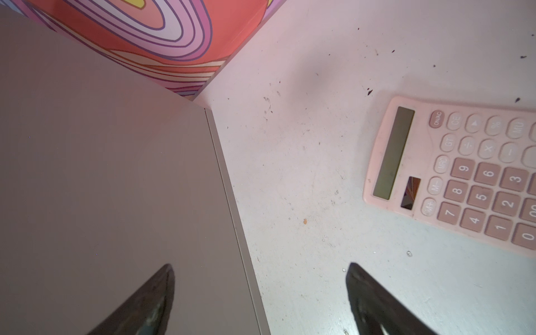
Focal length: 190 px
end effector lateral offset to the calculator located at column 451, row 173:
right by 7.8 in
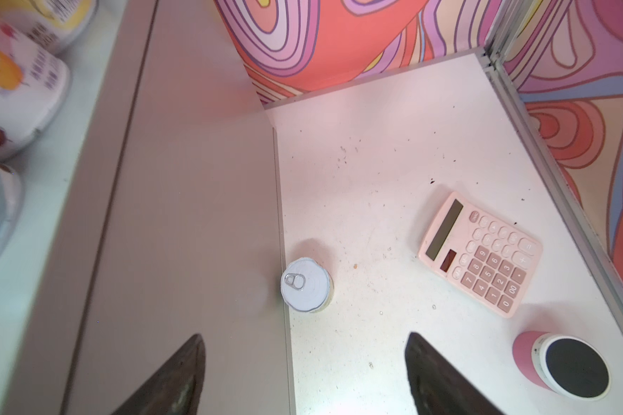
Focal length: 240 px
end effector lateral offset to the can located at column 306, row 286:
right by 0.4 in
